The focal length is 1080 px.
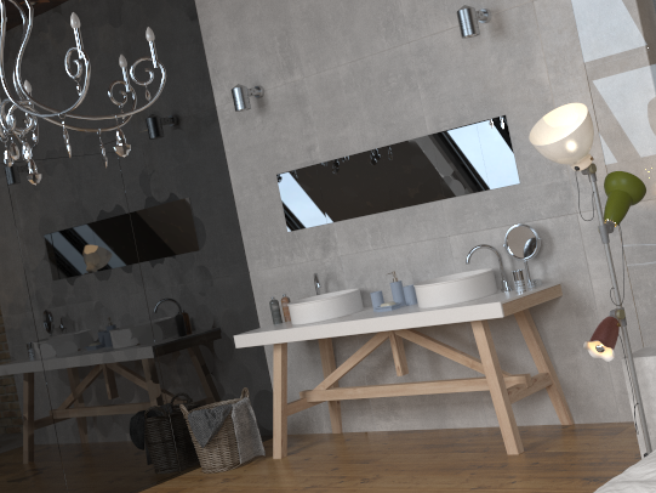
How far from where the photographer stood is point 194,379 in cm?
690

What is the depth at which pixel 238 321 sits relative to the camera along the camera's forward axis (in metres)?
7.21

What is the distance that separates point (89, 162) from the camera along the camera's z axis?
21.5 feet

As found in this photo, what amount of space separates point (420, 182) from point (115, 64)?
2082mm

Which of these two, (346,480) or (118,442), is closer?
(346,480)

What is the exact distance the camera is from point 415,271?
6314 millimetres

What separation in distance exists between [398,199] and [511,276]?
2.85 ft

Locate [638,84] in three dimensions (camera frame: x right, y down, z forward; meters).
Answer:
(1.32, -0.69, 4.46)

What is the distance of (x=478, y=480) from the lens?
16.5 feet

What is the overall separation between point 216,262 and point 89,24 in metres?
1.69

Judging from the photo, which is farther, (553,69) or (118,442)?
(118,442)

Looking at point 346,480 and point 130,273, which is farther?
point 130,273

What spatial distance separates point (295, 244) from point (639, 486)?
165 inches

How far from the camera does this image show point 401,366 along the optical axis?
20.1 ft

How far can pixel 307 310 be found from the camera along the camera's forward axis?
632cm

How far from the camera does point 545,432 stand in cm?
566

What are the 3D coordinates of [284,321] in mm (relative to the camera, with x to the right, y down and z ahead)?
(-270, 469, 6924)

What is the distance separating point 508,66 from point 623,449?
2.06m

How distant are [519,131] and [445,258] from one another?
0.90 meters

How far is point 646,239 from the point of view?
455cm

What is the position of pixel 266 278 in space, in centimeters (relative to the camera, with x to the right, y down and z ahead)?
(-40, 21, 721)

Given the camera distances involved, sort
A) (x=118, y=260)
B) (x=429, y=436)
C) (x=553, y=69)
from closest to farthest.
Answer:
(x=553, y=69) → (x=429, y=436) → (x=118, y=260)

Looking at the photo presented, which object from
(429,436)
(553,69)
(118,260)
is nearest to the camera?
(553,69)
